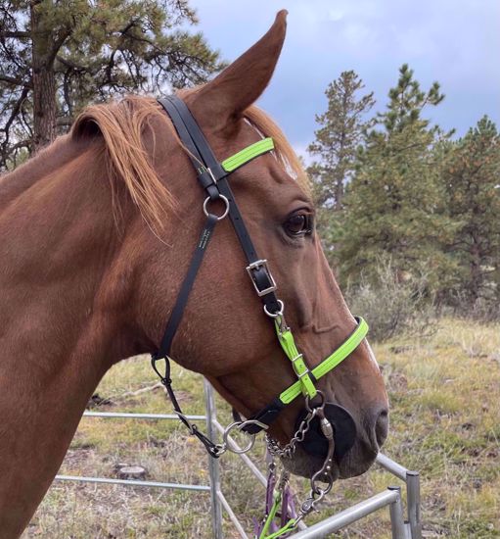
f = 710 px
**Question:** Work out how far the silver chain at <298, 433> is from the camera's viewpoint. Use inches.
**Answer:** 39.6 inches

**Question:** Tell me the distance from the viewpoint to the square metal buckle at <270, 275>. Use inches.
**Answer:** 37.5 inches

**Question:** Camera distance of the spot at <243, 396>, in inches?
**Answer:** 39.7 inches

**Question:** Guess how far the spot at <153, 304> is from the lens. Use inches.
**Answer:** 37.5 inches

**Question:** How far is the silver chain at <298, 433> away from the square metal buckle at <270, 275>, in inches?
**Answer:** 9.2 inches

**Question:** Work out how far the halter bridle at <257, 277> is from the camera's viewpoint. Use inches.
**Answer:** 37.3 inches

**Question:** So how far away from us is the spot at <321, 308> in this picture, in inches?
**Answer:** 39.7 inches

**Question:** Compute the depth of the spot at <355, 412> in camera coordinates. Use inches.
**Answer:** 39.3 inches

